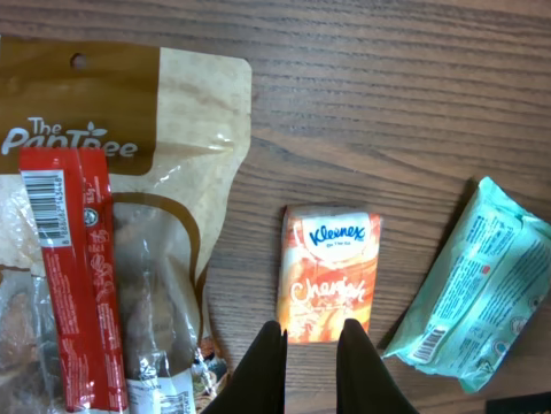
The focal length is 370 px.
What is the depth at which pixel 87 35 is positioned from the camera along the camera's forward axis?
0.601 ft

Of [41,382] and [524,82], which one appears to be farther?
[524,82]

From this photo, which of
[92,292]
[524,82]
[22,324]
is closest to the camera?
[92,292]

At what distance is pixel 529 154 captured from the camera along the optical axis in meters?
0.23

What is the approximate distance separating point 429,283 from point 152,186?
0.17 meters

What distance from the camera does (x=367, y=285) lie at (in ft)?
0.67

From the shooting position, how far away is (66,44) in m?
0.18

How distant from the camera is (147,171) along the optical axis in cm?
17.1

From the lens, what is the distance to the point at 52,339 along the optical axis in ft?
0.62

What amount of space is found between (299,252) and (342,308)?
4.2 centimetres

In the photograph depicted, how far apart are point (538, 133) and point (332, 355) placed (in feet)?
0.65

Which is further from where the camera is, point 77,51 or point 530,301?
point 530,301

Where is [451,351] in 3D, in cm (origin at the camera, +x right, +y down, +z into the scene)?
(11.4, 9.4, 23.1)

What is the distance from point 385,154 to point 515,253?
0.329ft

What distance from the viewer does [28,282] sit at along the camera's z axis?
7.33 inches

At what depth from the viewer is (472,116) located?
0.22m

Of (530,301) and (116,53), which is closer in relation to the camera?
(116,53)

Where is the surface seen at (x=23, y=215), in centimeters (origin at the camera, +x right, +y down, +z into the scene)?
(-10.8, 0.4, 16.9)

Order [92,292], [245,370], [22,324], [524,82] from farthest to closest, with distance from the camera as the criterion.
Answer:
[524,82], [22,324], [92,292], [245,370]

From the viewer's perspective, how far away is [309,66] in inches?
7.86

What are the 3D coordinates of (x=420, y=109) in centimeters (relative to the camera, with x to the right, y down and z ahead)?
(8.6, -5.7, 21.3)

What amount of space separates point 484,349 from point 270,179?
17.8 cm

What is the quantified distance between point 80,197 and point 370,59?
0.16m
